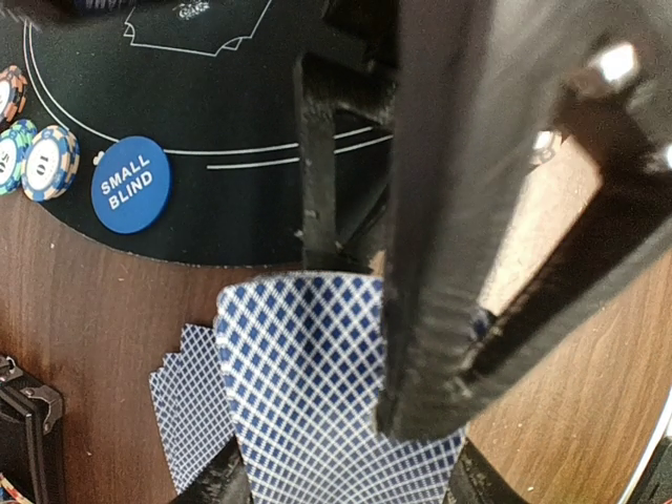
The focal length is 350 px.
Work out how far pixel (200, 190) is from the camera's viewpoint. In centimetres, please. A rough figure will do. around 15 centimetres
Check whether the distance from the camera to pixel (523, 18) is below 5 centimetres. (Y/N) Y
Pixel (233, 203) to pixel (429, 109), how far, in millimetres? around 135 millimetres
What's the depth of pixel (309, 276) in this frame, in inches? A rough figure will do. around 3 inches
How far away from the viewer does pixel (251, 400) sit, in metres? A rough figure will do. around 0.07 metres
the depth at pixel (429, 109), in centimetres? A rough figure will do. around 3 centimetres
